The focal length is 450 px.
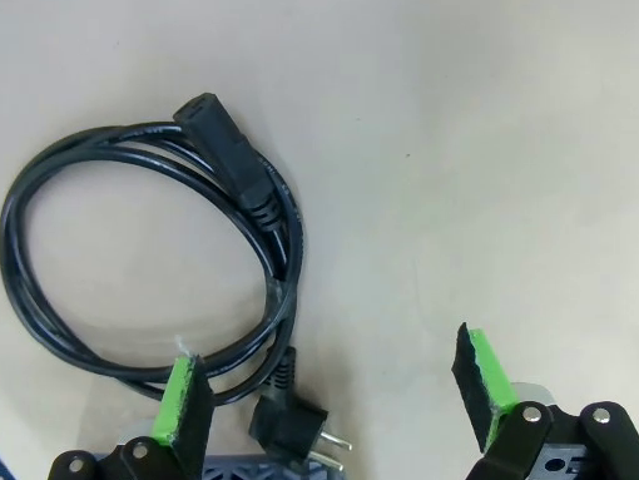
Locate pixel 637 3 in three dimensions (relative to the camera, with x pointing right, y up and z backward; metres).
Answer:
(0.147, 0.112, -0.154)

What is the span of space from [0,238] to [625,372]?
36.9 cm

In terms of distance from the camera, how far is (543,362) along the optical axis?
0.746 feet

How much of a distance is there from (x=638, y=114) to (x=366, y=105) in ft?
0.438

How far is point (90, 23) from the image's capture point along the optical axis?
168 millimetres

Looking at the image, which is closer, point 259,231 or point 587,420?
point 587,420

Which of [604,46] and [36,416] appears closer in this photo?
[604,46]

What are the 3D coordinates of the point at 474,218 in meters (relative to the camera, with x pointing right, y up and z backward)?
(0.070, 0.010, -0.197)

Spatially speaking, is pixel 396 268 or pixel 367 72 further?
pixel 396 268

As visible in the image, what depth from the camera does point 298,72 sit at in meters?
0.176

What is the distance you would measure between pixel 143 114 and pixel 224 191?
52 mm

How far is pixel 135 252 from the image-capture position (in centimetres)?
20.9

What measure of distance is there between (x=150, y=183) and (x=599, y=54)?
0.212 meters

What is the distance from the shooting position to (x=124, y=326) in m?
0.225

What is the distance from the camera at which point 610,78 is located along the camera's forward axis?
169 millimetres

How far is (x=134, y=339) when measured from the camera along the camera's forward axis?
22.7 cm

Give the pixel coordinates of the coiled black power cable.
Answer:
(152, 266)

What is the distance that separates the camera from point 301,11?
0.548 feet
